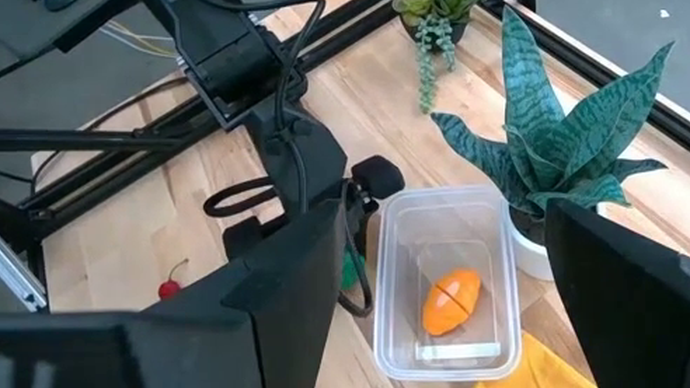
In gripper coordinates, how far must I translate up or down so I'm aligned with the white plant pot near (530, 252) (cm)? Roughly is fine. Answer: Go 19 cm down.
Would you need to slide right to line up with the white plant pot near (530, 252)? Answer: Yes
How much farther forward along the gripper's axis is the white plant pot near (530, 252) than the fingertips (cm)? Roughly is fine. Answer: 26 cm or so.
